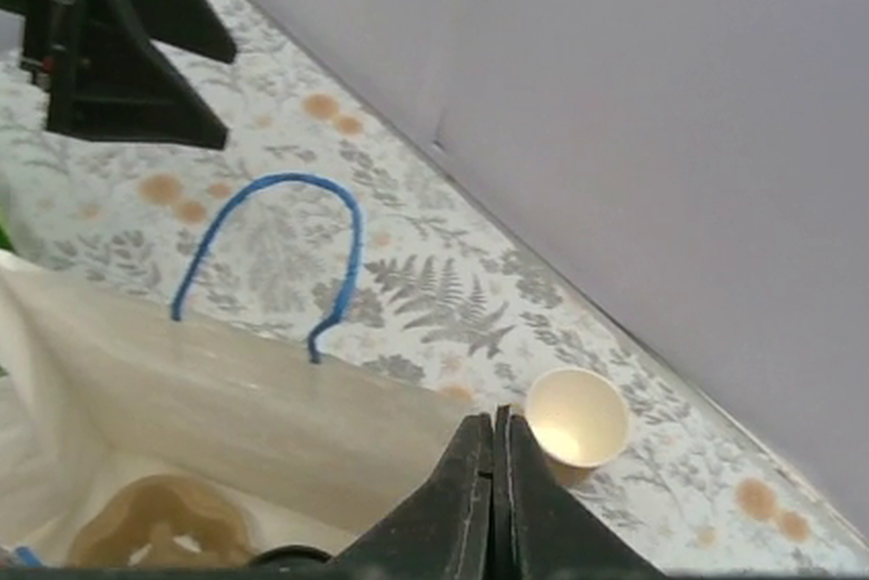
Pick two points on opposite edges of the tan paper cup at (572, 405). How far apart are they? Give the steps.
Actual span ~ 8.5 cm
Endpoints: (554, 371), (603, 464)
Span in pixels = sqrt((603 - 554)**2 + (464 - 371)**2) = 105 px
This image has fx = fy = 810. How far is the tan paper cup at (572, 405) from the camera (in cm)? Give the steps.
Depth = focal length * actual span / span in pixels = 810 * 8.5 / 105 = 65.6 cm
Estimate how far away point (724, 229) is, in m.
0.69
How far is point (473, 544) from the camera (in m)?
0.09
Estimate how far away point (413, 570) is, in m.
0.08
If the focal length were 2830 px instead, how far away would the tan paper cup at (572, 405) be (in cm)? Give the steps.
Depth = focal length * actual span / span in pixels = 2830 * 8.5 / 105 = 229.1 cm
